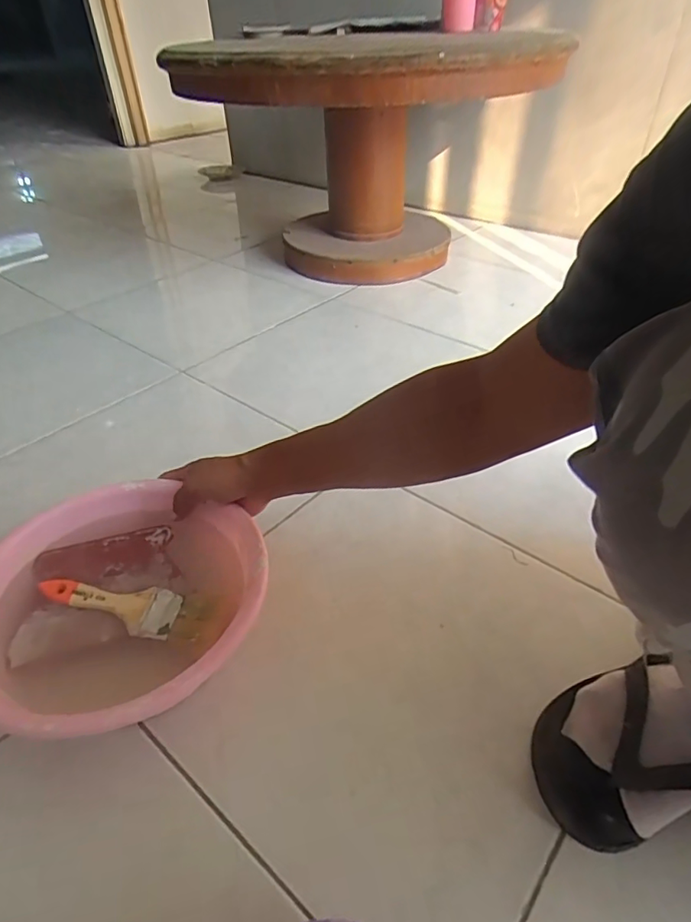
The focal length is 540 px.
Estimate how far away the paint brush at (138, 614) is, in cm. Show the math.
Edges: (43, 596), (216, 616)
Physical span across the line of sight ≈ 16.6 cm
Span in the image = √((216 - 43)² + (616 - 596)²) = 174 px
Depth = focal length × physical span / span in the image = 540 × 16.6 / 174 = 51.5 cm
